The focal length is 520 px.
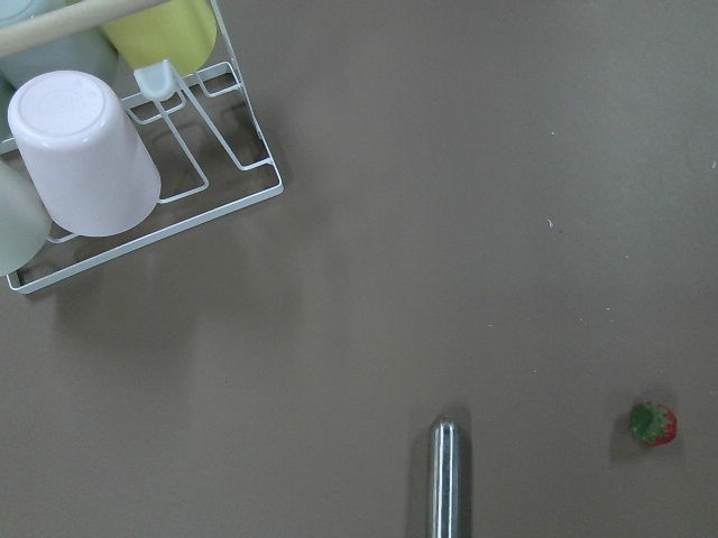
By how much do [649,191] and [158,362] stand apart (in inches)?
17.30

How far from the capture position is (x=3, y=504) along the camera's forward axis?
37.8 centimetres

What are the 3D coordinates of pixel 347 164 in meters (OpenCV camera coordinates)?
(-0.011, -0.095, 0.458)

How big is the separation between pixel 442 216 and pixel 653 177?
19.4cm

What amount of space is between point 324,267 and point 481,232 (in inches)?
5.39

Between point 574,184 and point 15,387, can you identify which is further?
point 574,184

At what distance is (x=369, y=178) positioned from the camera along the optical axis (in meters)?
0.455

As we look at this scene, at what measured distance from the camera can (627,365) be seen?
0.418 m

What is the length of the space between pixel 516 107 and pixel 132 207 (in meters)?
0.341

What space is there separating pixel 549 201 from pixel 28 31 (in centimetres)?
39.2

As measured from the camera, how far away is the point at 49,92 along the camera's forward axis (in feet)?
0.943

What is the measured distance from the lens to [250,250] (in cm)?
43.5

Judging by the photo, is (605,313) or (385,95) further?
(385,95)

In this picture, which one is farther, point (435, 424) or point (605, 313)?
point (605, 313)

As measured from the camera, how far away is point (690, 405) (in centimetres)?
41.1

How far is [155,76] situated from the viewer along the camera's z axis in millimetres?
294

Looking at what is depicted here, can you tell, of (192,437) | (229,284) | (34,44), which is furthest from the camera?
(229,284)

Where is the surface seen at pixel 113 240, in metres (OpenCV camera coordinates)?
(-0.204, -0.026, 0.433)

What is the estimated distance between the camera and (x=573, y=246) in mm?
444

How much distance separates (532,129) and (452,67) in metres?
0.094

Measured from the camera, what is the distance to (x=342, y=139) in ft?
1.524

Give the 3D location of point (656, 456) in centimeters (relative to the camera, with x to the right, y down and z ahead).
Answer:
(22.9, 14.2, 40.0)

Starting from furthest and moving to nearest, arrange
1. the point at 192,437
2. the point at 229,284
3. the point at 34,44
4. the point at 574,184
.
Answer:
1. the point at 574,184
2. the point at 229,284
3. the point at 192,437
4. the point at 34,44
